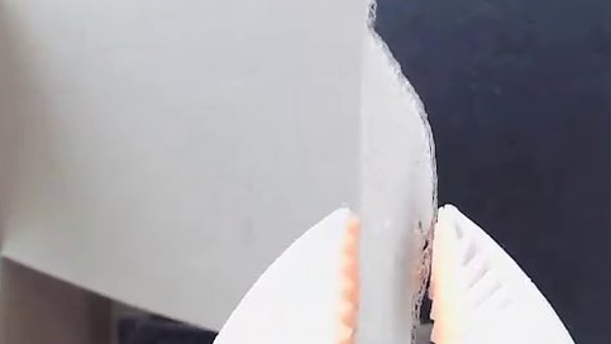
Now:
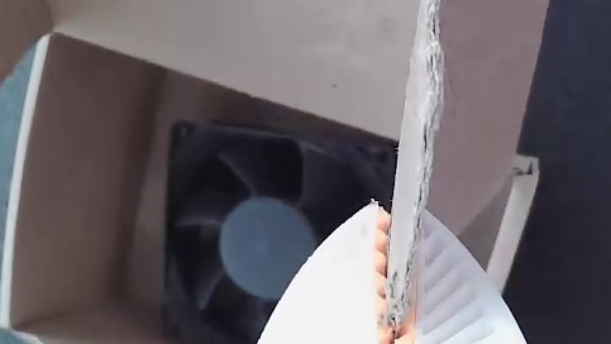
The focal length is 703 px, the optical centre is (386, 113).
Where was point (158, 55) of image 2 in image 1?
[79, 278]
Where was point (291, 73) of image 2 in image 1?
[175, 295]
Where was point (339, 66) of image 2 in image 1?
[208, 288]
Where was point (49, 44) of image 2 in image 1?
[0, 266]
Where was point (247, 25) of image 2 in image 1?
[135, 257]
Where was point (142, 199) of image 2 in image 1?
out of view
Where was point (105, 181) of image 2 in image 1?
out of view
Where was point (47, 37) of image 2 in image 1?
out of view
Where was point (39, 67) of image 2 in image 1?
out of view
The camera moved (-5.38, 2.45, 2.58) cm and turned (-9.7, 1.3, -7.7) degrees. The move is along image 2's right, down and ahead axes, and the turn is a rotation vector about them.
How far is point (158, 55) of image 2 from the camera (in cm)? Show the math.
In image 1: (79, 278)
Lens distortion: too large to triangulate
Estimated depth ≈ 21.0 cm
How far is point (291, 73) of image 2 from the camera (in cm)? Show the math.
In image 1: (175, 295)
Lens distortion: too large to triangulate
Estimated depth ≈ 19.6 cm
